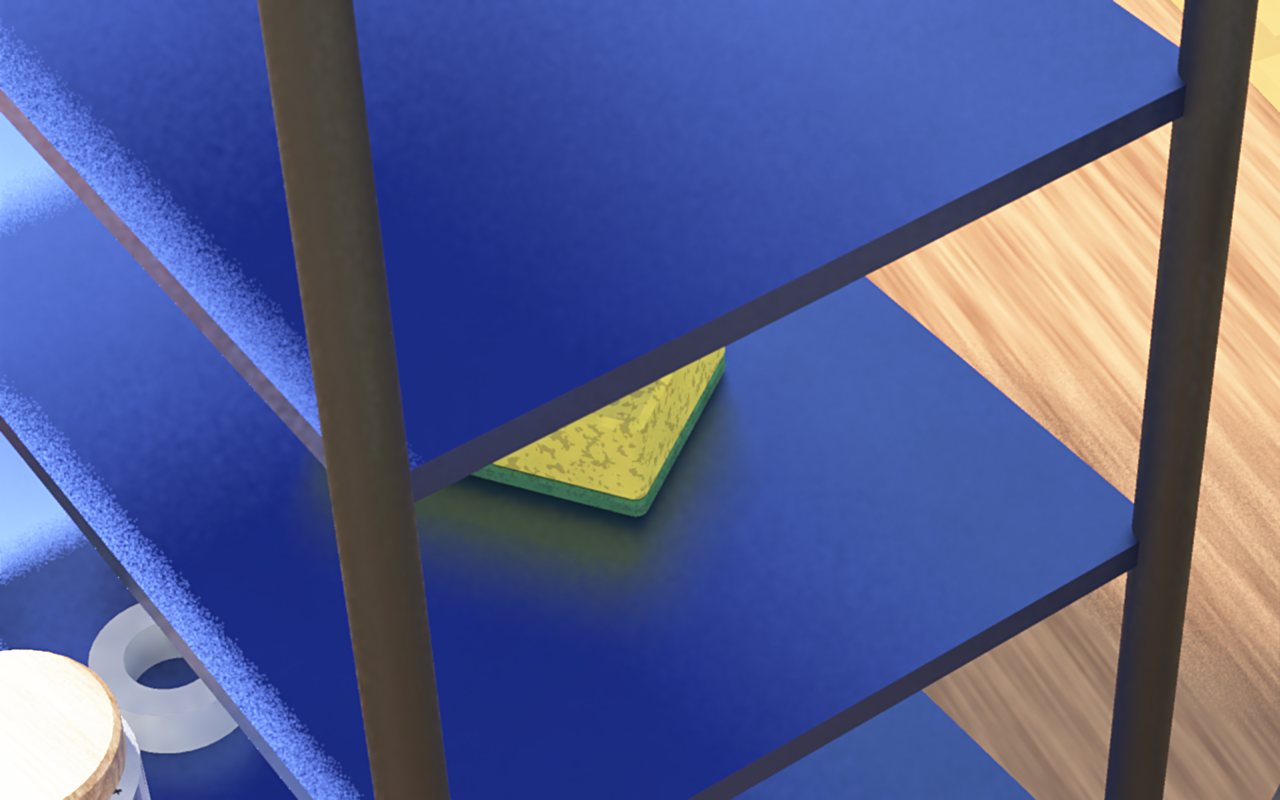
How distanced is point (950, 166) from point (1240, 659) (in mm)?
384

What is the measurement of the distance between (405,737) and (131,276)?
308 millimetres

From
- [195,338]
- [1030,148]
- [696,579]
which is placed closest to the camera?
[1030,148]

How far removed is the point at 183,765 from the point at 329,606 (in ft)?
0.644

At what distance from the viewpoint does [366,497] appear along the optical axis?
26.56 inches

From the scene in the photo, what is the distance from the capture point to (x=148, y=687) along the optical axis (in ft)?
3.557

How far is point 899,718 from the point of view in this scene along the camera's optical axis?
1.061 m

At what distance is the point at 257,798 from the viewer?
1046 millimetres

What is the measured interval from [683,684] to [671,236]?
0.535ft

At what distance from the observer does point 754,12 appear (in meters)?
0.809

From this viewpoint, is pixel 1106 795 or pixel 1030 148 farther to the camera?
pixel 1106 795

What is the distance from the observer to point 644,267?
0.737 meters

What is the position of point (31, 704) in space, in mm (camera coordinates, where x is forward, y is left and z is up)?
(915, 178, -89)

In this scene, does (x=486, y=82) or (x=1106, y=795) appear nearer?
(x=486, y=82)

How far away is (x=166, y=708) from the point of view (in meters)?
1.051

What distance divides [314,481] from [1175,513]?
0.820ft

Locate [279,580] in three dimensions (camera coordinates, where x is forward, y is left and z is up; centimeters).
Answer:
(89.3, 10.3, -5.1)

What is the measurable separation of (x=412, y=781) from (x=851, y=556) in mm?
195

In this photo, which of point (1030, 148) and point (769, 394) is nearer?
point (1030, 148)

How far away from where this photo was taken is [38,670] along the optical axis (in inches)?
36.40

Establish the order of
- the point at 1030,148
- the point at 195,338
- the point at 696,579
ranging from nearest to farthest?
the point at 1030,148, the point at 696,579, the point at 195,338

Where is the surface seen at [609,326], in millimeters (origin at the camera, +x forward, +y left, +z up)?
(722, 7, 17)

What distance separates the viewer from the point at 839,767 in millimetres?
1046
